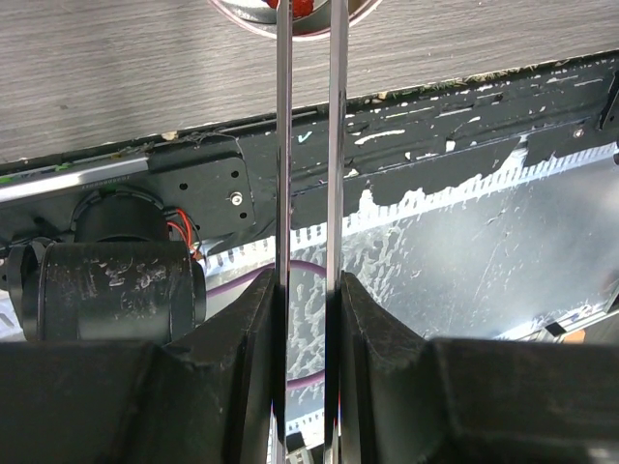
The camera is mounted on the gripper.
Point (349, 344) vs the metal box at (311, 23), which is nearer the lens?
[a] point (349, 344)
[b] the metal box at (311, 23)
[a]

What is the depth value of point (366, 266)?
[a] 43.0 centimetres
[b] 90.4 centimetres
[a]

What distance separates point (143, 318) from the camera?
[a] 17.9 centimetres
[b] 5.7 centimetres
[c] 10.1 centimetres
[a]

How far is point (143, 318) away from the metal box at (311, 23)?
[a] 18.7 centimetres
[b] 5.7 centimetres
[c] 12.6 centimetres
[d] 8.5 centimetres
[a]

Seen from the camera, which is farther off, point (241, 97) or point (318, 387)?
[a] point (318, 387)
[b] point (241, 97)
[a]

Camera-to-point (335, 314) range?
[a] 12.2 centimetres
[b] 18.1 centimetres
[a]

